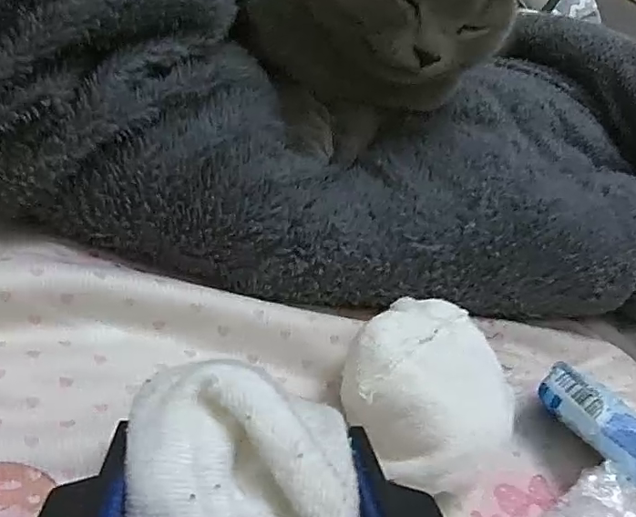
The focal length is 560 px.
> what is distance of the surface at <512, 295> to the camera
Maybe 271 millimeters.
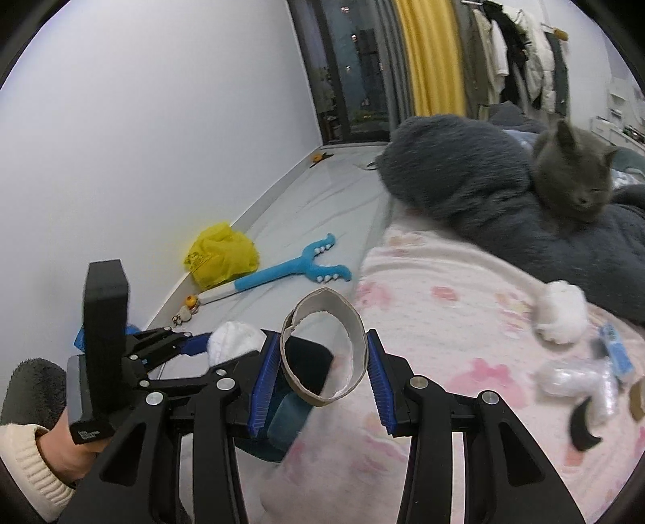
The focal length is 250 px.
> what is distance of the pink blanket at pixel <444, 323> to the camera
Maybe 205 millimeters.
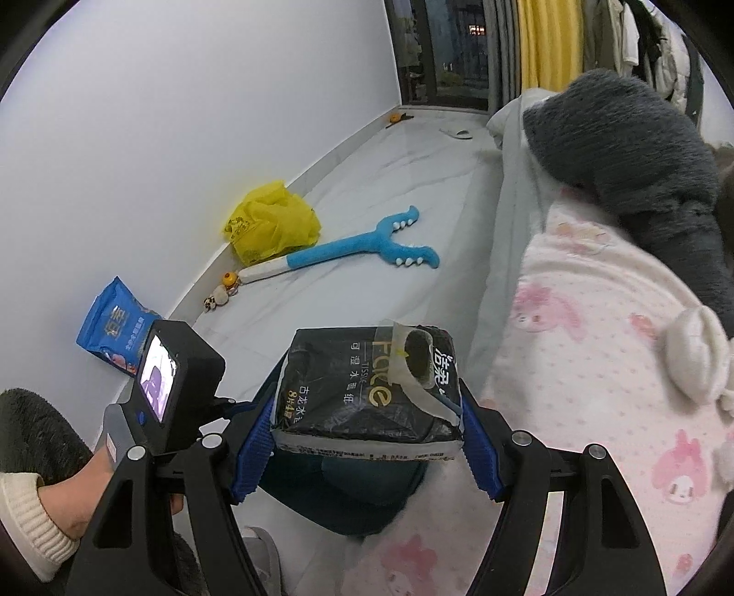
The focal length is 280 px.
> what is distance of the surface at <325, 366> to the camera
Maybe 105 millimeters.
